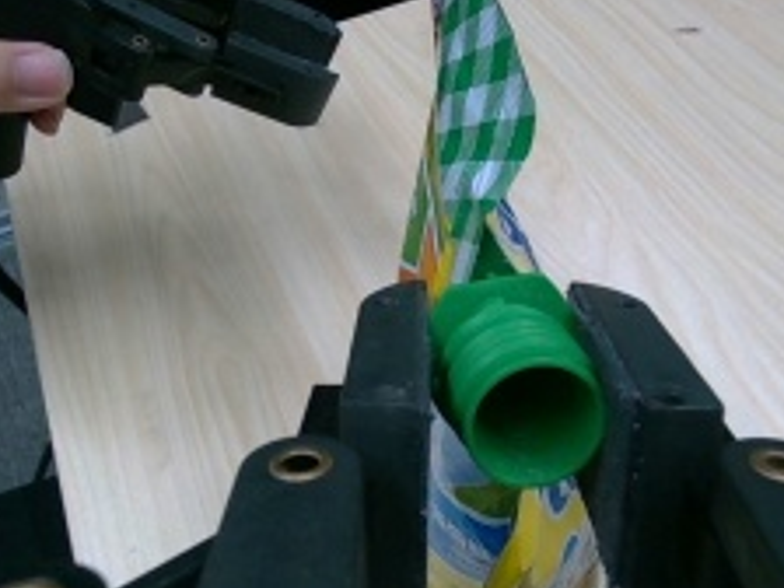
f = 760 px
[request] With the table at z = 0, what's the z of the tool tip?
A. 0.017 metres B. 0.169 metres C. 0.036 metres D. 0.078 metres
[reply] B
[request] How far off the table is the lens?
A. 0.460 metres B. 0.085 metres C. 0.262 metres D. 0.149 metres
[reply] C
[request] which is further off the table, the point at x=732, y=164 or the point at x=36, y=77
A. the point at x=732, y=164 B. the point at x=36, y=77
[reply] B
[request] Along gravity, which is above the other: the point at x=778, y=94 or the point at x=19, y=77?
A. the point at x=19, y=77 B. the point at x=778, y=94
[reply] A
